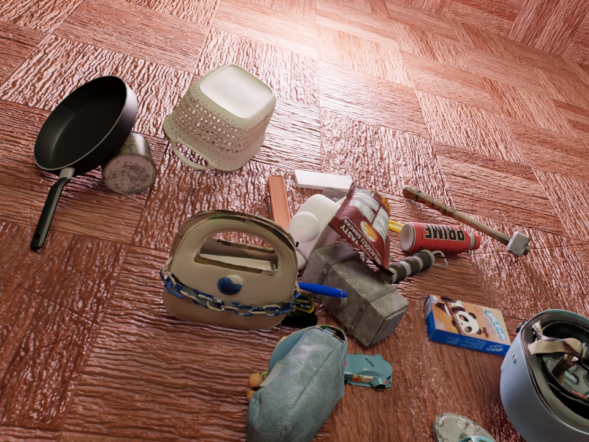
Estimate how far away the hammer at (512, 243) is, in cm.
127.5
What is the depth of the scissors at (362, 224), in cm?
112.9
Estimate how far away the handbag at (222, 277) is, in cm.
81.3
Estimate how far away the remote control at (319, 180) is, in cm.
124.5
